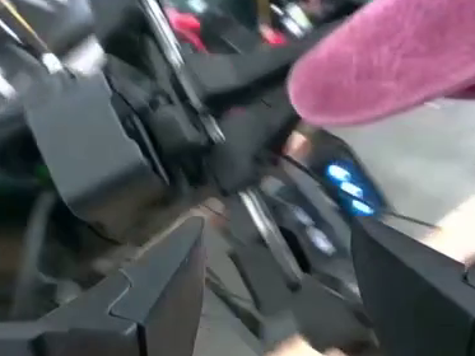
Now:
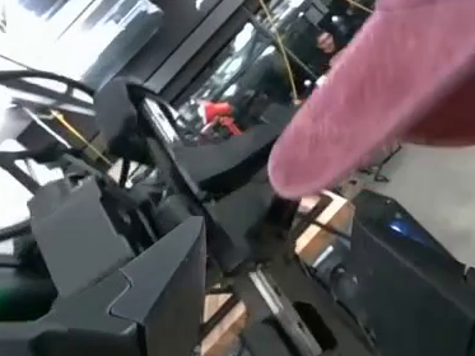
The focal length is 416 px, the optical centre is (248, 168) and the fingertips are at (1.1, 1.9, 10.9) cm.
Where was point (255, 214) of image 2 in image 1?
[259, 138]
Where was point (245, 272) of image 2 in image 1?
[236, 190]
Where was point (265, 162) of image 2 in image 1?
[280, 85]
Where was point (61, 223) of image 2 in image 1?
[65, 119]
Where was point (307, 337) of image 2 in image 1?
[291, 260]
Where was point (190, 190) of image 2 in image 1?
[189, 101]
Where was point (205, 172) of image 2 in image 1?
[213, 85]
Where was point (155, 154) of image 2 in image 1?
[154, 56]
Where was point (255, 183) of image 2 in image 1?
[263, 106]
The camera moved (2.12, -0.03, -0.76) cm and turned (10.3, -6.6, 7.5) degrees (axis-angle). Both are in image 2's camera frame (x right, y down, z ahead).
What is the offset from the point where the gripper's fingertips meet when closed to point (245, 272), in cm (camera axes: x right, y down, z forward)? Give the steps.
Same point in image 1: (236, 190)
Lens distortion: small
With the camera's turn undone = (236, 190) rotated by (-10.3, 6.6, -7.5) degrees = (292, 265)
Shift in x = 292 − 245 = 47 px
Pixels from centre = 292 − 248 = 44 px
Depth = (focal length × move right − pixels from centre × move ahead) / shift = (416 × 2.12 − 44 × (-0.76)) / 47 = (881.92 − (-33.44)) / 47 = 915.36 / 47 = 19.5 cm
Right of the camera = (x − centre x) × depth / focal length = (245 − 248) × 19.5 / 416 = -0.1 cm
Down from the camera = (y − centre y) × depth / focal length = (272 − 168) × 19.5 / 416 = 4.9 cm
From the fingertips = (right, down, depth) − fingertips = (-0.1, 4.9, 19.5) − (1.1, 1.9, 10.9) = (-1.2, 3.0, 8.6) cm
Between the fingers? no
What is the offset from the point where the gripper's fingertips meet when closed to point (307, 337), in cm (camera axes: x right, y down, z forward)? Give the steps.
Same point in image 1: (291, 260)
Lens distortion: small
With the camera's turn undone = (291, 260) rotated by (-10.3, 6.6, -7.5) degrees = (362, 335)
Shift in x = 362 − 307 = 55 px
Pixels from centre = 362 − 248 = 114 px
Depth = (focal length × move right − pixels from centre × move ahead) / shift = (416 × 2.12 − 114 × (-0.76)) / 55 = (881.92 − (-86.64)) / 55 = 968.56 / 55 = 17.6 cm
Right of the camera = (x − centre x) × depth / focal length = (307 − 248) × 17.6 / 416 = 2.5 cm
Down from the camera = (y − centre y) × depth / focal length = (337 − 168) × 17.6 / 416 = 7.2 cm
From the fingertips = (right, down, depth) − fingertips = (2.5, 7.2, 17.6) − (1.1, 1.9, 10.9) = (1.4, 5.3, 6.7) cm
Between the fingers? no
